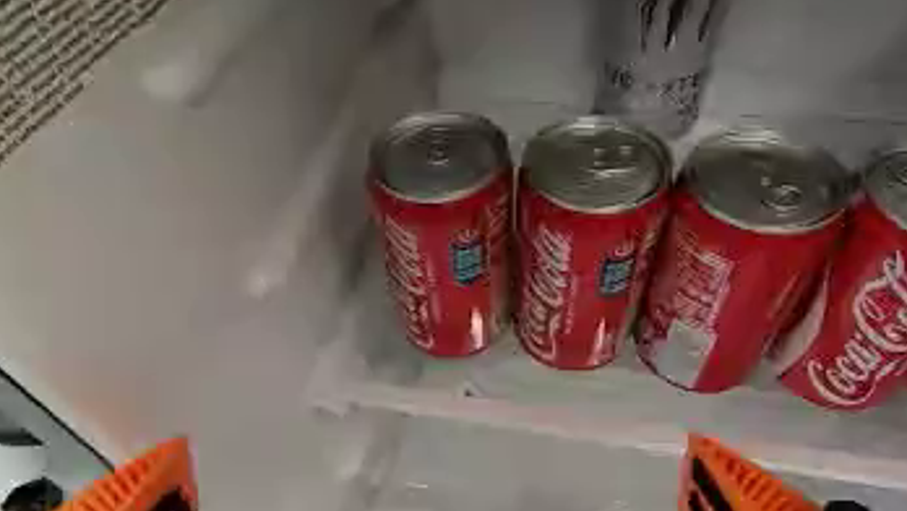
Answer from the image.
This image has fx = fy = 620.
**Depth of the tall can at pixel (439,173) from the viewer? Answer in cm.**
23.3

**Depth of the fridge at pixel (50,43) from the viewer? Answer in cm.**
13.6

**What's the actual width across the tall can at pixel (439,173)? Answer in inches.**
2.0

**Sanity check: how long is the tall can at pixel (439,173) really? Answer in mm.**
108

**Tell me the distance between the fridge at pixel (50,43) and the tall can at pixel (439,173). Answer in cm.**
13.0

